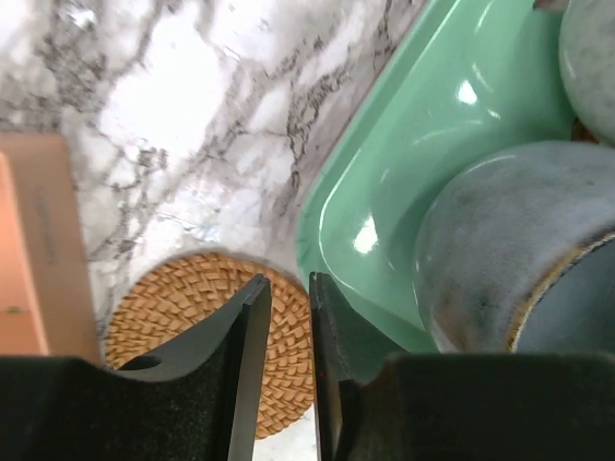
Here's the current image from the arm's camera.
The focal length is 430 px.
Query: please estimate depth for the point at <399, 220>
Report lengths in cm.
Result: 19.2 centimetres.
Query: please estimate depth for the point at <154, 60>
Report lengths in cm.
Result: 16.9 centimetres.
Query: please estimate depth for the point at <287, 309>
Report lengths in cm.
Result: 20.1 centimetres.
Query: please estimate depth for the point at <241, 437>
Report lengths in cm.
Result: 9.5 centimetres.
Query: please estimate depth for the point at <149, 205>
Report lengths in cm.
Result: 18.8 centimetres.
